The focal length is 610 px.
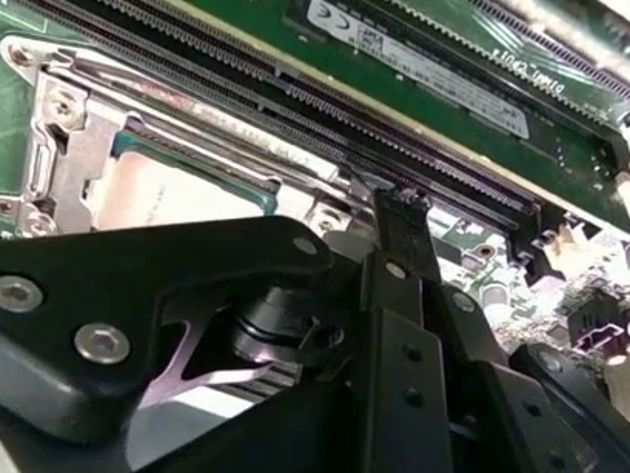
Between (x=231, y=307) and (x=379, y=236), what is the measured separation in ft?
0.139

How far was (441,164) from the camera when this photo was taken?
14.3 centimetres

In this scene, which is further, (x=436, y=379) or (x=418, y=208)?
(x=418, y=208)

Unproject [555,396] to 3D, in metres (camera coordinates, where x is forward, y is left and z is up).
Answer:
(0.110, -0.045, -0.030)

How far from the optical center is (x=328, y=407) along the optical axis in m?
0.083

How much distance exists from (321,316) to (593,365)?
125mm

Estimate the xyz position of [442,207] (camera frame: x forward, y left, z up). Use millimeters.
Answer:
(155, -33, 7)

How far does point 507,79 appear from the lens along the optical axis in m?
0.126

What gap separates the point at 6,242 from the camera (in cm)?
8.0

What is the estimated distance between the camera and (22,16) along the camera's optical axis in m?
0.138

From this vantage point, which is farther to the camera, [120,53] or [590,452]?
[120,53]

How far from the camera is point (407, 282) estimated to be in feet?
0.398

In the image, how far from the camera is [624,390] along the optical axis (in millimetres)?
184

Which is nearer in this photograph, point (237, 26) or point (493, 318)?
point (237, 26)

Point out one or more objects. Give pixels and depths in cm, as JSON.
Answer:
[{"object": "cpu", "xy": [180, 182], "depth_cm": 15.5}]

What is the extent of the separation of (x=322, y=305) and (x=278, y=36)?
0.048 meters

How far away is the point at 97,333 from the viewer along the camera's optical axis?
74 millimetres

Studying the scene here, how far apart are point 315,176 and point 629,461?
94mm
